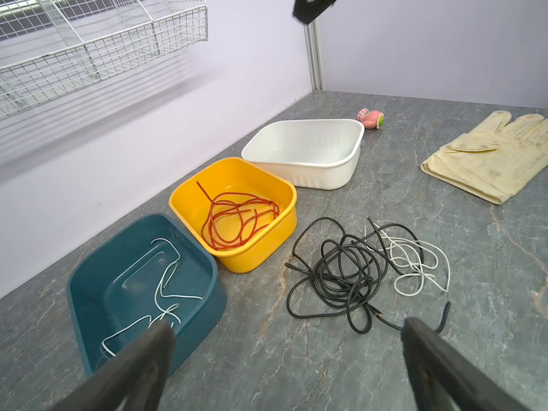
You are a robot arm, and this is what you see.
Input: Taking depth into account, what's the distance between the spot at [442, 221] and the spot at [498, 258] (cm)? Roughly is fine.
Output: The real-world distance between the spot at [442, 221] and the spot at [498, 258] is approximately 7 cm.
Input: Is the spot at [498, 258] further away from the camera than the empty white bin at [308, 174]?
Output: No
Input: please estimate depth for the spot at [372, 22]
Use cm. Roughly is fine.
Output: The spot at [372, 22] is at a depth of 64 cm.
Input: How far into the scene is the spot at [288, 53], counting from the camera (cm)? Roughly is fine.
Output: In camera coordinates, the spot at [288, 53] has a depth of 78 cm.
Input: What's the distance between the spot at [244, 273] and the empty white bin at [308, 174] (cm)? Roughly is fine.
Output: The distance of the spot at [244, 273] from the empty white bin at [308, 174] is about 20 cm.
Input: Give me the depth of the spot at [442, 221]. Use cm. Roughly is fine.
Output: Looking through the camera, the spot at [442, 221] is about 33 cm away.
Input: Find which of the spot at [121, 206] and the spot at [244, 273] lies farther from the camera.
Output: For the spot at [121, 206] versus the spot at [244, 273], the deeper object is the spot at [121, 206].
